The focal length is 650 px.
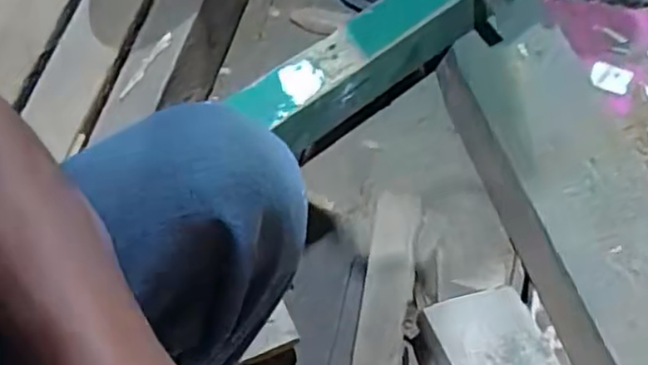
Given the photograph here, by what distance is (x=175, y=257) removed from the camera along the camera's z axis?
28.6 cm

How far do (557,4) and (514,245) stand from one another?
0.405 meters

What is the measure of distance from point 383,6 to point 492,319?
35.9cm

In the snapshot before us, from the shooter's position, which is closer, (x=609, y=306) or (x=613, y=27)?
(x=609, y=306)

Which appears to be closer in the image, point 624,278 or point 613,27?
point 624,278

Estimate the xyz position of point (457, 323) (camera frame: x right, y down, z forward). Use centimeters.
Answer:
(13.8, 15.2, 69.7)

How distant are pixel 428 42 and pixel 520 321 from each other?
0.336 m

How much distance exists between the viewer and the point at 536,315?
0.779 m

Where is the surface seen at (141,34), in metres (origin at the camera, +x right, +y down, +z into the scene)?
(-0.222, -0.175, 0.776)

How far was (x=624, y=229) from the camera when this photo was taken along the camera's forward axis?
2.446 feet

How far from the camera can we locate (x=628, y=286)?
0.718 metres

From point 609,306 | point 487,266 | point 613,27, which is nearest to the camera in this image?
point 609,306

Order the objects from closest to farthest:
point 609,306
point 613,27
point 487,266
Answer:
point 609,306 → point 487,266 → point 613,27

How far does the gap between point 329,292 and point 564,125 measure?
1.237 feet

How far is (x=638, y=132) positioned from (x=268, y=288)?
0.738 meters

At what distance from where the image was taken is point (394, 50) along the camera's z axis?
0.740 m

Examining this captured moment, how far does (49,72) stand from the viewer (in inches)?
29.76

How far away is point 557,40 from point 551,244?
292 mm

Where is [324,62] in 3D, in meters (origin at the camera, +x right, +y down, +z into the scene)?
(-0.003, -0.123, 0.702)

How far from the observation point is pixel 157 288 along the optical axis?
0.294 meters

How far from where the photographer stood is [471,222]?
821 millimetres

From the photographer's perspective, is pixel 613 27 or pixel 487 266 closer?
pixel 487 266

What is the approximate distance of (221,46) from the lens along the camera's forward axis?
964mm
